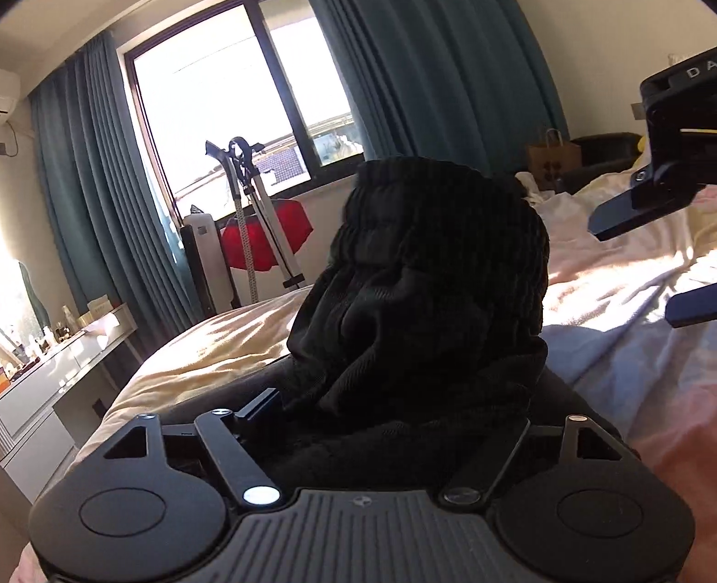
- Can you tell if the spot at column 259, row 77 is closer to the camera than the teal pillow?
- I can't answer that: there isn't a teal pillow in the photo.
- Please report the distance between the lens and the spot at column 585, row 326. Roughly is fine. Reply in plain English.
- The spot at column 585, row 326 sits about 0.3 m away.
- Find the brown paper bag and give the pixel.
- column 555, row 156
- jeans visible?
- nope
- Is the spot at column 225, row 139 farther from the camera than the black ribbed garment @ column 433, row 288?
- yep
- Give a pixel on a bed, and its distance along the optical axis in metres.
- column 213, row 343, 0.5 m
